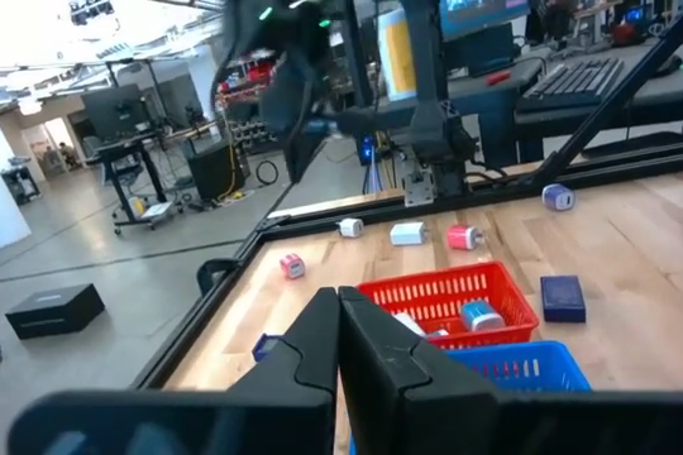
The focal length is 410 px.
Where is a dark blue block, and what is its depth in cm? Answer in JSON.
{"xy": [562, 291], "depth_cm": 41.2}
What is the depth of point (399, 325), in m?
0.080
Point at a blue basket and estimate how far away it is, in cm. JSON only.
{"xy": [528, 367], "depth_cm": 30.8}
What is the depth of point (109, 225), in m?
4.722
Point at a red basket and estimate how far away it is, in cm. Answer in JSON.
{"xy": [429, 295], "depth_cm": 44.2}
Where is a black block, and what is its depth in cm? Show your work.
Position in the image: (58, 310)
Endpoints: (8, 319), (103, 304)
Apparent size = sqrt((103 - 8)^2 + (319 - 304)^2) = 96 px
Actual size ≈ 62.0 cm
Depth = focal length * actual size / apparent size = 410 * 62.0 / 96 = 264.8 cm
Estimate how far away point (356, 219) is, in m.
0.757
